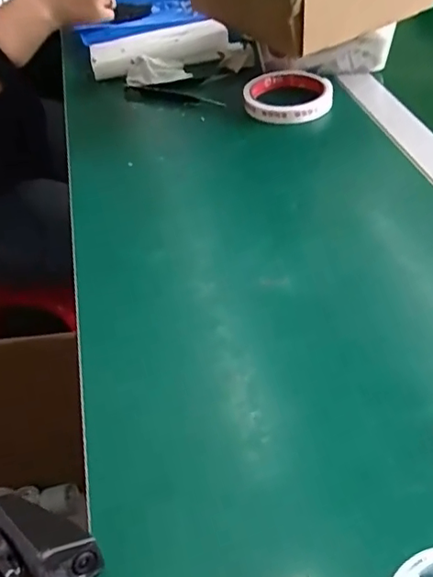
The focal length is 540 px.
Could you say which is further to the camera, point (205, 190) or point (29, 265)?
point (29, 265)

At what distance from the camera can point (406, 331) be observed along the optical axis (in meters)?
0.330

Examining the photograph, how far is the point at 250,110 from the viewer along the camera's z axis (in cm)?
56.7

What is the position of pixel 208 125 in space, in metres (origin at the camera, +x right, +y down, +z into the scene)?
(-0.007, -0.165, 0.560)

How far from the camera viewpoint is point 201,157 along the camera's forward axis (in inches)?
20.17

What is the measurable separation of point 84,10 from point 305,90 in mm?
301

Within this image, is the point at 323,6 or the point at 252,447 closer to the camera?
the point at 252,447

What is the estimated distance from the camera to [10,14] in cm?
67.7

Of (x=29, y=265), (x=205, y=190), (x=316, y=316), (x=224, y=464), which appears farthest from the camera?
(x=29, y=265)

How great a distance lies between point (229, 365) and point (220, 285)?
0.075m

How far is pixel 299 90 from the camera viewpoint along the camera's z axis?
0.605 m

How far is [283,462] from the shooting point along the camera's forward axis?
0.925 feet

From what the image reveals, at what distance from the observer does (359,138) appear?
0.535m

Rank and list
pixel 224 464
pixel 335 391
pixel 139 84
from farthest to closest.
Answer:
pixel 139 84
pixel 335 391
pixel 224 464

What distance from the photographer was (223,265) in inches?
15.93

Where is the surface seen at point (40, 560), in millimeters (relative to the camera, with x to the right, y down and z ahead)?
(-73, 115, 232)

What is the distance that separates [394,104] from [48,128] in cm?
59.1

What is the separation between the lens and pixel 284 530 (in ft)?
0.858

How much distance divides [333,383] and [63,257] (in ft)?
2.120

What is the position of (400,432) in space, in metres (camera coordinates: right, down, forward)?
(0.101, 0.079, 0.285)

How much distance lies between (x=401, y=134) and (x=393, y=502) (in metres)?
0.536

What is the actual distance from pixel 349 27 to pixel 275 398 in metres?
0.378

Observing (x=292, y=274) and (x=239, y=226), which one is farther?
(x=239, y=226)
